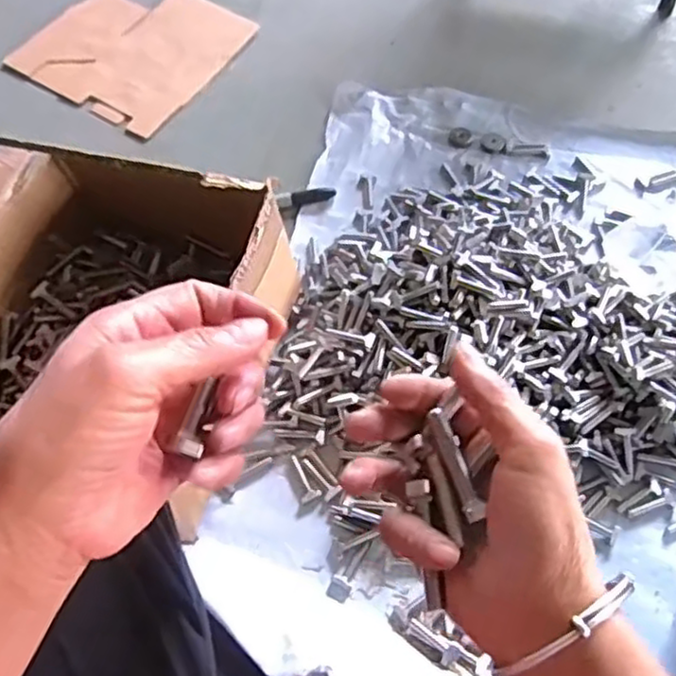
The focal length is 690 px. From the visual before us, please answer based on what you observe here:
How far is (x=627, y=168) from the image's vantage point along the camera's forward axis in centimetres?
91.1

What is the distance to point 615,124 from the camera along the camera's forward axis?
0.95m

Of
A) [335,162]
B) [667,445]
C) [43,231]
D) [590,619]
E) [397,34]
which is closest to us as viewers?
[590,619]

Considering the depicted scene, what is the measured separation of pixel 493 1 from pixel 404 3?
0.459ft

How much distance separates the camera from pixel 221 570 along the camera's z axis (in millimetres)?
671

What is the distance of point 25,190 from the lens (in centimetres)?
75.1

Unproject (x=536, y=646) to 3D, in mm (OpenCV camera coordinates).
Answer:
(72, 111, 234)

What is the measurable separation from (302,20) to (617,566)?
0.91m

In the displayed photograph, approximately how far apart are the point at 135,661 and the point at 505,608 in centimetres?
16.0

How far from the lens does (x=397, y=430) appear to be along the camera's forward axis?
310 millimetres

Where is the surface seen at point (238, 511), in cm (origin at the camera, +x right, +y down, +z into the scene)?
(-10.0, 18.4, 73.3)

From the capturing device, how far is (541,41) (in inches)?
41.73

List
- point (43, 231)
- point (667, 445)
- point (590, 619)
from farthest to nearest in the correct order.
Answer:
point (43, 231)
point (667, 445)
point (590, 619)

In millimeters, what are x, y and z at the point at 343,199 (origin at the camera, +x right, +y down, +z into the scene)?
(13, -176, 923)

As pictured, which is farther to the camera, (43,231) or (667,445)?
(43,231)

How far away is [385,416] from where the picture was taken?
306 mm

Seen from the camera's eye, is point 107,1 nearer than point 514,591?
No

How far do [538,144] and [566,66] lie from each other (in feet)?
0.58

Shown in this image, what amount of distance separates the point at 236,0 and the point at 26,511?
107.0 cm

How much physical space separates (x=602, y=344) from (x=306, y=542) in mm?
379

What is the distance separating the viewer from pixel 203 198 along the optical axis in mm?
833

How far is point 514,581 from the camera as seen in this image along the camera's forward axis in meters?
0.24
